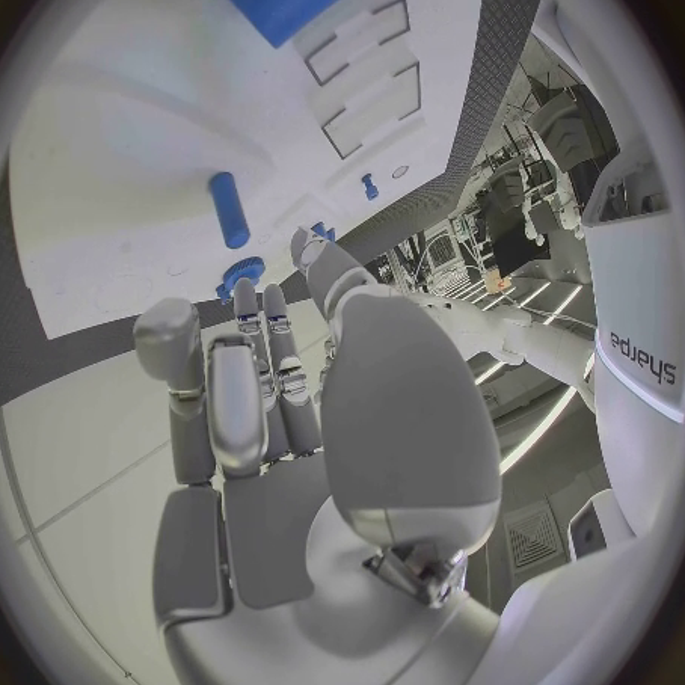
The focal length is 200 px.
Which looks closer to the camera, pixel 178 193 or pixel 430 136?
pixel 178 193

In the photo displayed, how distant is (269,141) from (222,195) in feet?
0.14

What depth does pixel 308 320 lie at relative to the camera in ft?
4.42

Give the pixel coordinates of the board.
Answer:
[122,141]

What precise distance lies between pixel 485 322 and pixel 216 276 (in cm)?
53.6

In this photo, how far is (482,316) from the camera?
418mm

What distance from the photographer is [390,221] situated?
1.254 ft

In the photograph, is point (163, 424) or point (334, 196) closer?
point (334, 196)

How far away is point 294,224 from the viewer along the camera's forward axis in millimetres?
217

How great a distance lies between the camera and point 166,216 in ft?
0.32

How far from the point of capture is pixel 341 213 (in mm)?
245

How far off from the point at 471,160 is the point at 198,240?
0.41m

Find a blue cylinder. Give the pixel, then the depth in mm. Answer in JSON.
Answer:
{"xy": [227, 208], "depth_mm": 95}

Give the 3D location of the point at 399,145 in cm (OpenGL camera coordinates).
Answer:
(5.7, 15.1, -15.7)

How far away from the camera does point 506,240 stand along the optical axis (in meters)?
2.01

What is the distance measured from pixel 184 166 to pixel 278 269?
0.24 m

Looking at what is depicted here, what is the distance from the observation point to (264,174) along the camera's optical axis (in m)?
0.12

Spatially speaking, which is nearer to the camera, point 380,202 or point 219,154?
point 219,154

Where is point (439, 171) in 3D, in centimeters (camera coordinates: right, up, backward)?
(15.2, 20.6, -24.8)
